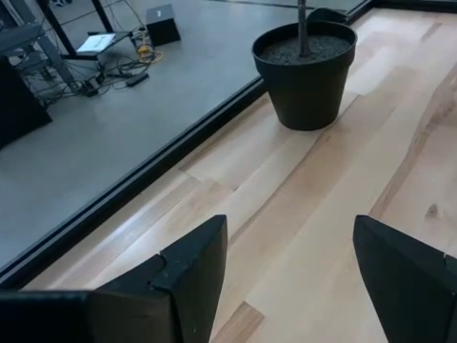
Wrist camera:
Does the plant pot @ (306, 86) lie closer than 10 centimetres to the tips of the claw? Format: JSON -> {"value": false}
